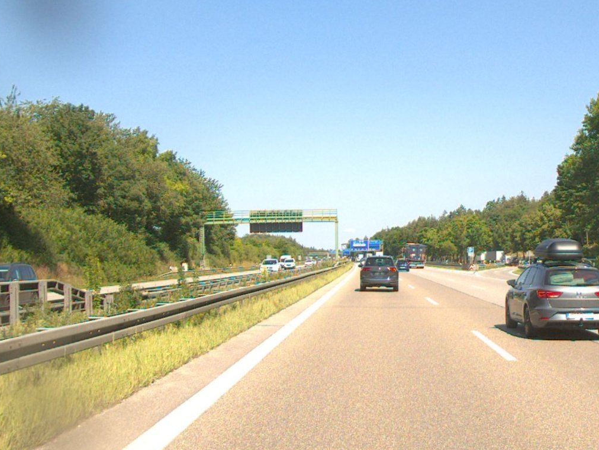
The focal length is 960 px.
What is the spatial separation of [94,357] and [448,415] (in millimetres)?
4102

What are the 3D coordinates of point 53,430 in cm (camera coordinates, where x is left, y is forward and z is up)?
(202, 811, -162)

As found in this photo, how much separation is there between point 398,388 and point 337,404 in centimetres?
131

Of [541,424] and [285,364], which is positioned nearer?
[541,424]

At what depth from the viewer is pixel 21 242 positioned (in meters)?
82.1

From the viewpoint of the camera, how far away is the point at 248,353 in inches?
589

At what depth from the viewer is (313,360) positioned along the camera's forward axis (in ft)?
46.1

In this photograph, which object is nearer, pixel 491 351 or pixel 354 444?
pixel 354 444

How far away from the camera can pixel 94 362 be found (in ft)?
35.2

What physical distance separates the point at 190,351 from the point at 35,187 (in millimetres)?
66828

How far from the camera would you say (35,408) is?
833cm

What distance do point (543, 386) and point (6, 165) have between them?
64.0m

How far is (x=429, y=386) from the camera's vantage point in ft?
36.7

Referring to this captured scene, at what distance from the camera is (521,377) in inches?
466

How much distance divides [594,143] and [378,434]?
236 ft

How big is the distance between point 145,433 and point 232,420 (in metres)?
0.98

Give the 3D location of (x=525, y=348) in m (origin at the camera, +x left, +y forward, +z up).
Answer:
(-3.84, 15.96, -2.00)

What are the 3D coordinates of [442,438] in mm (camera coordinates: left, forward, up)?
(-1199, 7918, -1708)

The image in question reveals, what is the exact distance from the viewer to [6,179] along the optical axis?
6839 cm

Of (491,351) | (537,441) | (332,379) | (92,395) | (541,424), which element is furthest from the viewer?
(491,351)

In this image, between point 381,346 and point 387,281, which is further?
point 387,281

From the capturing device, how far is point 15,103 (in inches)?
3194

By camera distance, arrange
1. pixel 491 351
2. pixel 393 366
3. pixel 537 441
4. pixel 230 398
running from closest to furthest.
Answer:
pixel 537 441
pixel 230 398
pixel 393 366
pixel 491 351
